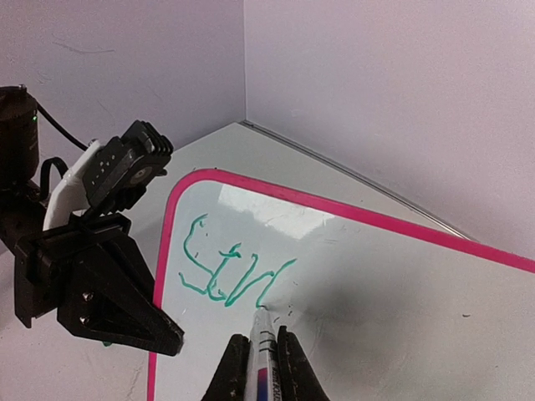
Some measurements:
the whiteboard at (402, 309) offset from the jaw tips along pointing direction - 2.4 cm
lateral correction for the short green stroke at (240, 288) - left
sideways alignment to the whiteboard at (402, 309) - 6.6 cm right
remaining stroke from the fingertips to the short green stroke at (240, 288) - 4.8 cm
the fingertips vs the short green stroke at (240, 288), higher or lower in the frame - lower
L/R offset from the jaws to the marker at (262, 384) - 0.2 cm left
